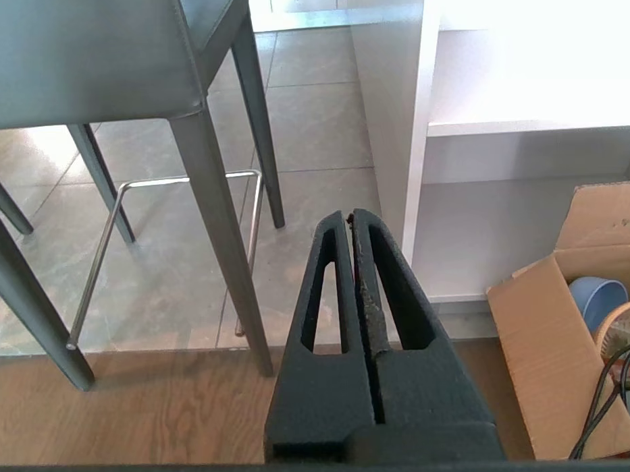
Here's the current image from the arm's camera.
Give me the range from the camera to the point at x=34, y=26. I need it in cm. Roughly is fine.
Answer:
Roughly 39 centimeters
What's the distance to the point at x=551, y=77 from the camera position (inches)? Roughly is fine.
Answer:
Roughly 22 inches
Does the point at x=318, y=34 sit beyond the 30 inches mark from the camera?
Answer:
Yes
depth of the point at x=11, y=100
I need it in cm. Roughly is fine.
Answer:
Roughly 44 centimeters
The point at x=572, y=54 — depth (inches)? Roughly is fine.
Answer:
Roughly 24 inches
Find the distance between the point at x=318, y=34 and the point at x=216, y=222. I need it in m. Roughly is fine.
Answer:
Roughly 1.60 meters
